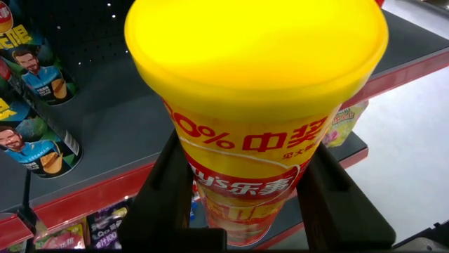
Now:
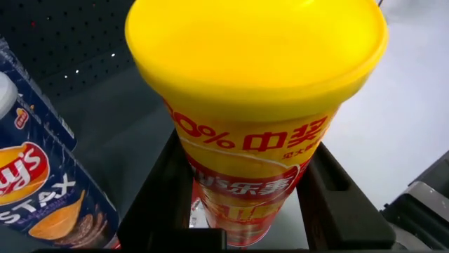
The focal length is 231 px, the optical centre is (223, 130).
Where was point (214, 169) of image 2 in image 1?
on the gripper
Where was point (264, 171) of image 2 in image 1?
on the gripper
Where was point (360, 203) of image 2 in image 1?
on the gripper
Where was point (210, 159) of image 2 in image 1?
on the gripper
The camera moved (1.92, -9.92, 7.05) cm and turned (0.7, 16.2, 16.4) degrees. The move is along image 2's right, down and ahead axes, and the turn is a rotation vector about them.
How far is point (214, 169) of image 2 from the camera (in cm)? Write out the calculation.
Same point in image 1: it moves with the camera, so can't triangulate
Depth by eye: about 7.3 cm
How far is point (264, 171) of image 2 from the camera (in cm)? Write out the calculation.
Same point in image 1: it moves with the camera, so can't triangulate
Depth by eye: about 6.9 cm
